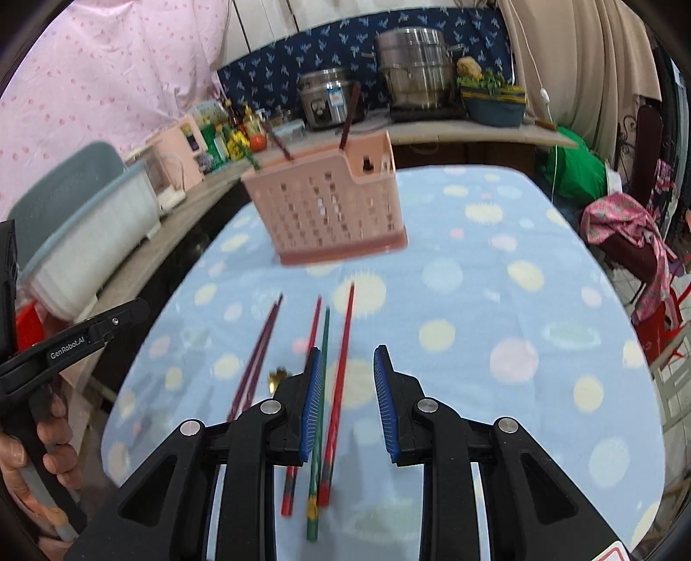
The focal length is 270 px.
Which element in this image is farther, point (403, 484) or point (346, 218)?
point (346, 218)

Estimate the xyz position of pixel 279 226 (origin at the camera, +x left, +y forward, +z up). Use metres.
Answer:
(0.090, 0.339, 0.084)

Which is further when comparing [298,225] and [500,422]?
[298,225]

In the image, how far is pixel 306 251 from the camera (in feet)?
1.185

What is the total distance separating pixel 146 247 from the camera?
0.472 m

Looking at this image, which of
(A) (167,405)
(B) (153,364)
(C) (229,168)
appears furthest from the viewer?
(C) (229,168)

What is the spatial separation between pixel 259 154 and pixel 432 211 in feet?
2.687

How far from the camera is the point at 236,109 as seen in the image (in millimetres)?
1096

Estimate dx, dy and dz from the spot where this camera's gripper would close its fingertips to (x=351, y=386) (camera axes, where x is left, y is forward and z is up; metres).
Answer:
(-0.002, 0.100, -0.049)

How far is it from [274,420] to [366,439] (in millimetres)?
150

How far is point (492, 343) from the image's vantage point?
0.218 meters

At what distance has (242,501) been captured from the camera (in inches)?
1.65

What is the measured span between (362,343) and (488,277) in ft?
0.524

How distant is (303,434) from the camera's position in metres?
0.070

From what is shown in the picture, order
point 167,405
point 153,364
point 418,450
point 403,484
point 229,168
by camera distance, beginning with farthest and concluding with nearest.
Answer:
point 229,168 → point 153,364 → point 167,405 → point 403,484 → point 418,450

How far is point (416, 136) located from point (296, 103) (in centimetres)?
83.1

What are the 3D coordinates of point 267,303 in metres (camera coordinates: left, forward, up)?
(0.104, 0.338, -0.017)

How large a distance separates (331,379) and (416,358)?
81 mm

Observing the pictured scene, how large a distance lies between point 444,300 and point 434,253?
3.14 inches

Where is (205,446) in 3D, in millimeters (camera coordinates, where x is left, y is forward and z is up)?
(42, 61, -46)

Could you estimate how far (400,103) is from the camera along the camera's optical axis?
77.8 centimetres

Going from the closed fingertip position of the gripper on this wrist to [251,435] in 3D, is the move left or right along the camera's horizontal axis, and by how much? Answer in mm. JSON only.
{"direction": "left", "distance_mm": 28}

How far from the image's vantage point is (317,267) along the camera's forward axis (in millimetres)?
363

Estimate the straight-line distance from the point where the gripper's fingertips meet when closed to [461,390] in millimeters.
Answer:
126

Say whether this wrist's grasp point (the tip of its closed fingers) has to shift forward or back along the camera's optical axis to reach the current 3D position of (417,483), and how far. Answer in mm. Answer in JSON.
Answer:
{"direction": "forward", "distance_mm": 25}

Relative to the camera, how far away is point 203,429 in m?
0.064

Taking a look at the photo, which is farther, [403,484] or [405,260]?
[405,260]
